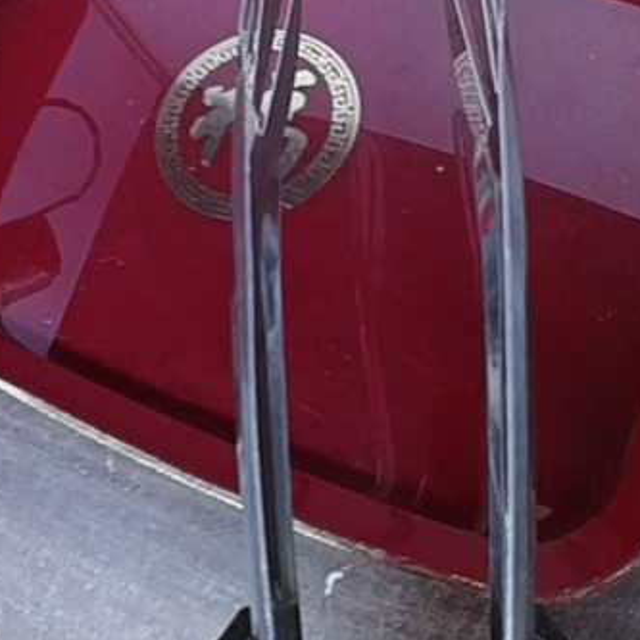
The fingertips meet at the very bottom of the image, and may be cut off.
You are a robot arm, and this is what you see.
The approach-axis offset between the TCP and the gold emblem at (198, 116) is 107 mm.
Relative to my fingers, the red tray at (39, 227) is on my left.
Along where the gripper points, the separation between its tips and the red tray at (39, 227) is 94 mm.
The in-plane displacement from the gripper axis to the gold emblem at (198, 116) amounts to 50 mm left and 62 mm up.
